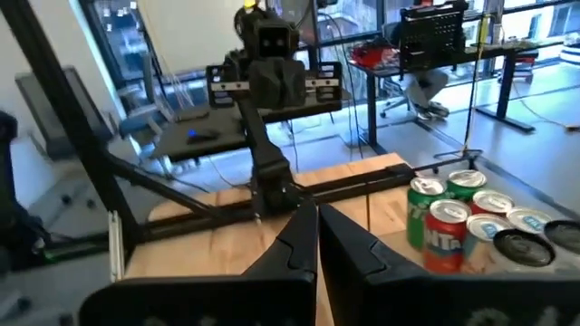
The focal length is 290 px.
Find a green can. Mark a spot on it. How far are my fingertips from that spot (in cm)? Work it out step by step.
Where the fingertips would meet: pixel (324, 212), depth ≈ 10.9 cm
Green can: pixel (426, 193), depth ≈ 46.6 cm
Forward = object depth - fingertip depth = 46.6 - 10.9 = 35.7 cm
Right of the fingertips ≈ 19.8 cm
Down from the fingertips ≈ 3.0 cm
Straight-line distance = √(forward² + right² + down²) = √(35.7² + 19.8² + 3.0²) = 40.9 cm
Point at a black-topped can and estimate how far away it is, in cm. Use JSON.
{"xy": [522, 253], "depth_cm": 30.4}
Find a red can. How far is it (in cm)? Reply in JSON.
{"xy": [492, 203], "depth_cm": 42.4}
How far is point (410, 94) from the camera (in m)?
3.23
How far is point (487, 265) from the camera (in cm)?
33.4
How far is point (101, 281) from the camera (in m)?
0.68
